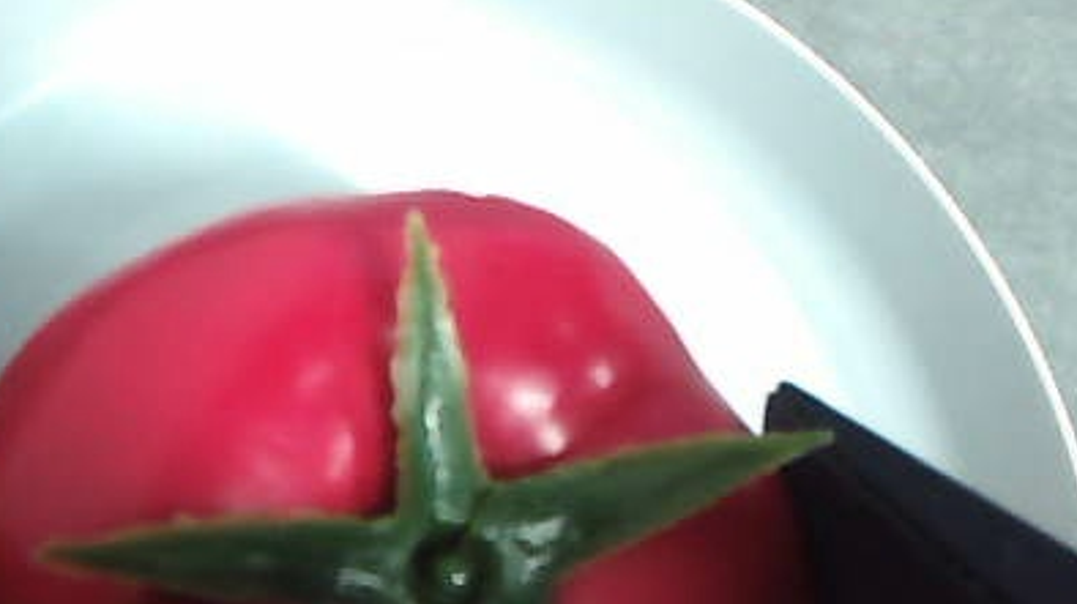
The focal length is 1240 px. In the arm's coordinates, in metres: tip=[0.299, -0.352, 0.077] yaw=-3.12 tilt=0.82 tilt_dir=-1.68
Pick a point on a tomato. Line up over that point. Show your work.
Tomato: pixel (384, 534)
Spot straight below the gripper: (386, 425)
Gap right in the image ≈ -0.003 m
Gap up in the image ≈ -0.013 m
Image right, in the arm's axes = (cos(yaw), sin(yaw)) = (cos(-3.12), sin(-3.12)) = (-1.000, -0.022)
Image up, in the arm's axes = (-sin(yaw), cos(yaw)) = (0.022, -1.000)
Move = gap right × image right + gap up × image up = -0.003 × (-1.000, -0.022) + (-0.013) × (0.022, -1.000) = (0.003, 0.013) m
New position = tip + move = (0.299, -0.352) + (0.003, 0.013) = (0.302, -0.339) m
Length of the move = √(0.003² + 0.013²) = 0.013 m
Lined up before the move (within 0.02 m)? 0.013 < 0.02, so yes
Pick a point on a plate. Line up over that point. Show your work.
Plate: pixel (28, 99)
Spot straight below the gripper: (386, 425)
Gap right in the image ≈ -0.045 m
Gap up in the image ≈ 0.052 m
Image right, in the arm's axes = (cos(yaw), sin(yaw)) = (cos(-3.12), sin(-3.12)) = (-1.000, -0.022)
Image up, in the arm's axes = (-sin(yaw), cos(yaw)) = (0.022, -1.000)
Move = gap right × image right + gap up × image up = -0.045 × (-1.000, -0.022) + 0.052 × (0.022, -1.000) = (0.046, -0.051) m
New position = tip + move = (0.299, -0.352) + (0.046, -0.051) = (0.345, -0.403) m
Length of the move = √(0.046² + (-0.051)²) = 0.069 m
Lined up before the move (within 0.02 m)? 0.069 ≥ 0.02, so no
